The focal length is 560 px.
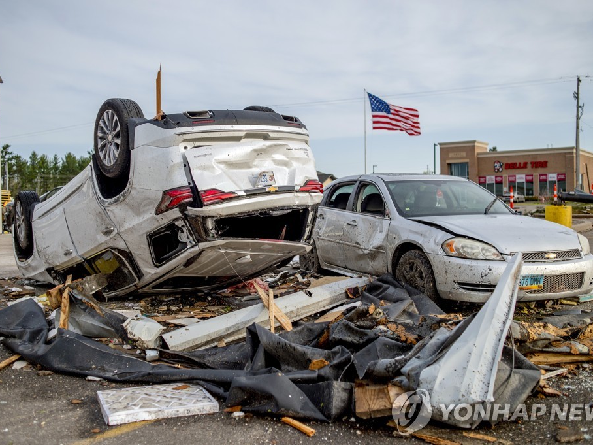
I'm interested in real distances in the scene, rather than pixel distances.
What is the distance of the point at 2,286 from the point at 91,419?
569cm

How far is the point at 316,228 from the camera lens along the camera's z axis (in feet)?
26.5

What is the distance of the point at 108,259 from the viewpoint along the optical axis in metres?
6.24

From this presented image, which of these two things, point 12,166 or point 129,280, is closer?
point 129,280

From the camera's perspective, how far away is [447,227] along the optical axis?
6076 millimetres

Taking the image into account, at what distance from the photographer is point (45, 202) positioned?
711 cm

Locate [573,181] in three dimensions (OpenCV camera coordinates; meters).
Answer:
(28.37, -4.22, 57.07)

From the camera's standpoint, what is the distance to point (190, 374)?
13.1 feet

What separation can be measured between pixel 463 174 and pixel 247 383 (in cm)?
5967

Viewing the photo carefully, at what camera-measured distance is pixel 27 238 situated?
759 cm

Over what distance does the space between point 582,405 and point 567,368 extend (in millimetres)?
638

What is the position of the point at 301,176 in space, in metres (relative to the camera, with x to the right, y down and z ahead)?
(0.05, -0.48, 5.80)

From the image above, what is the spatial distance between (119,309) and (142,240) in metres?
1.12

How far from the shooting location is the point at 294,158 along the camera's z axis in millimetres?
5820

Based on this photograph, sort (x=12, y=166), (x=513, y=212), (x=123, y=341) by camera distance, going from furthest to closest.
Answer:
(x=12, y=166), (x=513, y=212), (x=123, y=341)

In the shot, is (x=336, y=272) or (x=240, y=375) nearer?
(x=240, y=375)

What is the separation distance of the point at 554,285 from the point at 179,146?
3968 mm

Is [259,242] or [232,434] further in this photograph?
[259,242]

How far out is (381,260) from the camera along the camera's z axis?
22.3ft

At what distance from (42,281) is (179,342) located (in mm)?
3737

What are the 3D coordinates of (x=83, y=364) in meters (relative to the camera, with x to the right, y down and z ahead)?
(-1.68, 1.12, 4.38)

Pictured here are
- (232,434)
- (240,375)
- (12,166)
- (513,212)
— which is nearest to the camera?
(232,434)

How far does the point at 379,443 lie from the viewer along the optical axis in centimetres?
315
